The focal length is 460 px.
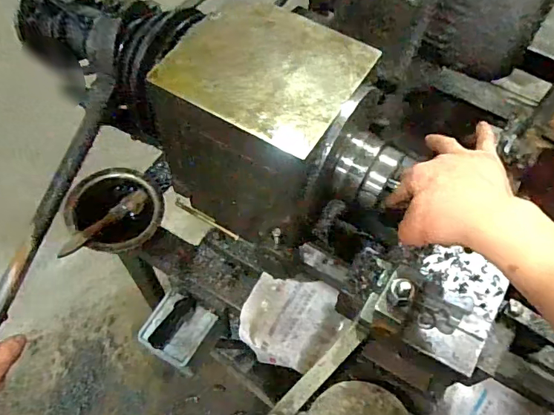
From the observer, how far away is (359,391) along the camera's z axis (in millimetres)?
424

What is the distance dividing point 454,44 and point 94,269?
1.147 m

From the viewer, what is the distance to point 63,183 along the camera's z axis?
0.494 metres

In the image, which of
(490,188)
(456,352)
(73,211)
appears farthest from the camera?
(73,211)

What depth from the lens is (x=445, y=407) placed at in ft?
1.816

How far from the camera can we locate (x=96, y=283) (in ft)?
4.537

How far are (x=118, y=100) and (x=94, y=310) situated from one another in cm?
100.1

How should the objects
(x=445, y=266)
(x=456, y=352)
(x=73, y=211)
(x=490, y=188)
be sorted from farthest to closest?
1. (x=73, y=211)
2. (x=445, y=266)
3. (x=456, y=352)
4. (x=490, y=188)

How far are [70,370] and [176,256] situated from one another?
0.833 metres

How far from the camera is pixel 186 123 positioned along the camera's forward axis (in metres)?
0.578

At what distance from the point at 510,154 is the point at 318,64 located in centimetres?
27.3

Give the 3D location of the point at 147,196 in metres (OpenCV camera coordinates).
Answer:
(-0.192, -0.013, 0.683)

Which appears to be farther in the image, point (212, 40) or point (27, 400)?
point (27, 400)

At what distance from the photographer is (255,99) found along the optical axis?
1.462 ft

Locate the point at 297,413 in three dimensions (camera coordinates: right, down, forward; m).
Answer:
(0.019, 0.194, 0.409)

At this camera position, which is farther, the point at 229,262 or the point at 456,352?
the point at 229,262

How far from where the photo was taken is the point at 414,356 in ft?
1.435

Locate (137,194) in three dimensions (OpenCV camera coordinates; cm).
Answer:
(-20.5, -1.6, 67.5)

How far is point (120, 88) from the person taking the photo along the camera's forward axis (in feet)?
1.802

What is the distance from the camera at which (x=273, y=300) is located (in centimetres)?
62.8

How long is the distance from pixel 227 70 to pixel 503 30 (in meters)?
0.397

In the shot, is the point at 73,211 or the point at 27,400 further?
the point at 27,400

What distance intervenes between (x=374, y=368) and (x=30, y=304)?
1152 mm
